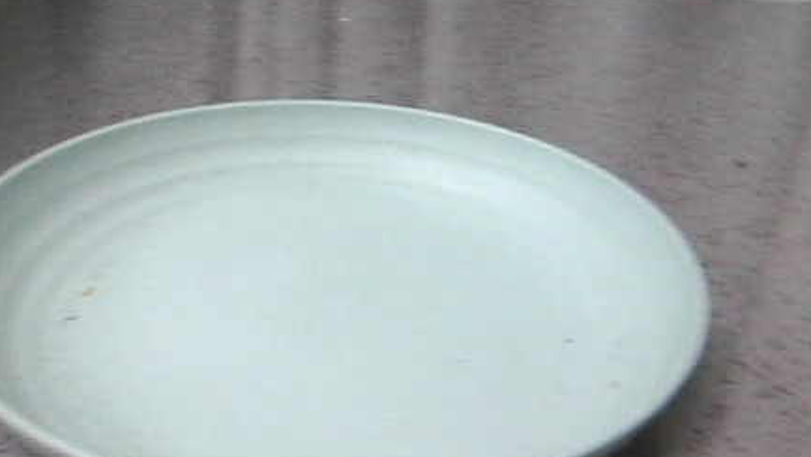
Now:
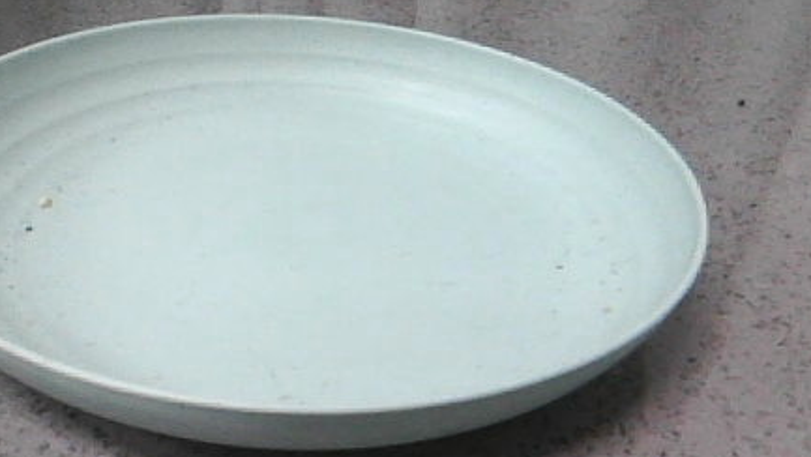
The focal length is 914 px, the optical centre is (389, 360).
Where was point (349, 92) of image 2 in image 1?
[366, 169]
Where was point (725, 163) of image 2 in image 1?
[727, 228]
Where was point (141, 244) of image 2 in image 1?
[176, 329]
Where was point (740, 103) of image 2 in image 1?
[739, 164]
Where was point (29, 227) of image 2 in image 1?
[71, 316]
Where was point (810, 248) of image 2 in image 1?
[810, 313]
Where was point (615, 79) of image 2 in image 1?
[619, 144]
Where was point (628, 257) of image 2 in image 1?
[635, 331]
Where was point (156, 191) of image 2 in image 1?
[188, 276]
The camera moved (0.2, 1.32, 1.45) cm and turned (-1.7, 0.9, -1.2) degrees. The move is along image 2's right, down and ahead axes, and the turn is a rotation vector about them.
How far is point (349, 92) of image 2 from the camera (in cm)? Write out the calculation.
In image 1: (366, 169)
Lens distortion: small
Corrected for the turn = (366, 169) rotated by (1.7, -0.9, 1.2) degrees = (356, 140)
Disparity in y = 140 - 92 = 48 px
Pixels from centre = 140 - 360 = -220 px
Depth = (focal length * move down - pixels from centre * move ahead) / disparity = (914 * 1.32 - (-220) * 1.45) / 48 = (1206.48 - (-319)) / 48 = 1525.48 / 48 = 31.8 cm
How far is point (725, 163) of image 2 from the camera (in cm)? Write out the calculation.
In image 1: (727, 228)
Lens distortion: small
Corrected for the turn = (727, 228) rotated by (1.7, -0.9, 1.2) degrees = (715, 208)
Disparity in y = 208 - 163 = 45 px
Pixels from centre = 208 - 360 = -152 px
Depth = (focal length * move down - pixels from centre * move ahead) / disparity = (914 * 1.32 - (-152) * 1.45) / 45 = (1206.48 - (-220.4)) / 45 = 1426.88 / 45 = 31.7 cm
